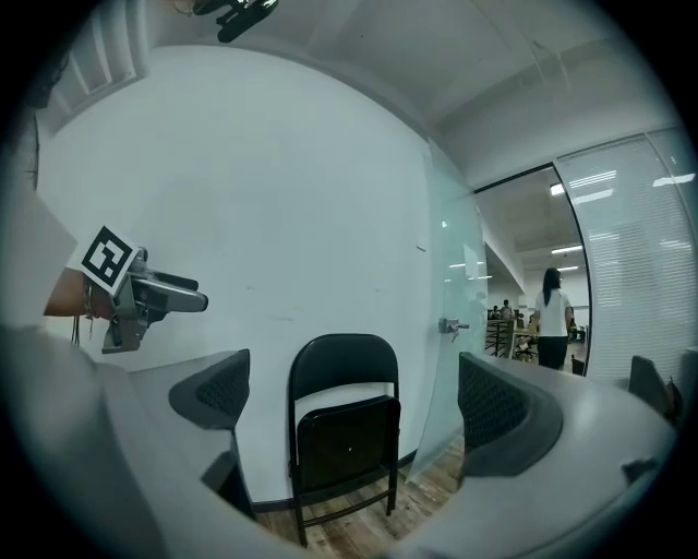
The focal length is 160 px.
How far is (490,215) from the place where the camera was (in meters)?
2.371

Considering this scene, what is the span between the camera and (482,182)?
51.17 inches

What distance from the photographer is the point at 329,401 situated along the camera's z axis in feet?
1.745

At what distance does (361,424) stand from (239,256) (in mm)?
697

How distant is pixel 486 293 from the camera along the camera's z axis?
1214 mm

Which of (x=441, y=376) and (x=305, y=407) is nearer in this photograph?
(x=305, y=407)

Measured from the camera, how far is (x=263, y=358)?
1.454 ft

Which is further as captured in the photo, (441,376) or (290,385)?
(441,376)

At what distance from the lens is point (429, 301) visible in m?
0.880

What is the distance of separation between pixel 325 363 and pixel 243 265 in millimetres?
400

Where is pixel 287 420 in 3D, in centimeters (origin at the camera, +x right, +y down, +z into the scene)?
(-21.6, 50.1, 44.2)

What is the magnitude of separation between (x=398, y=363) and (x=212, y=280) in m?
0.818

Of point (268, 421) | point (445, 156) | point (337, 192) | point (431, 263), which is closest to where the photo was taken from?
point (268, 421)

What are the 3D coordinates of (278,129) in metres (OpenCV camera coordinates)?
(-0.298, -0.615, 0.526)

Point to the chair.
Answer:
(339, 432)

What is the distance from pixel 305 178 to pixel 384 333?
28.26 inches

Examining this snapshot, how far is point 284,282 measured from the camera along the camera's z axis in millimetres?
506

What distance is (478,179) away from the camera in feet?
4.390
